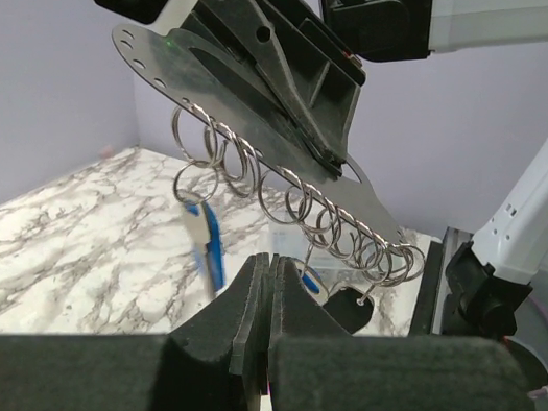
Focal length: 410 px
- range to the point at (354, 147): 797 mm
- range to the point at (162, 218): 738 mm
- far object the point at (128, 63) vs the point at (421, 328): the point at (421, 328)
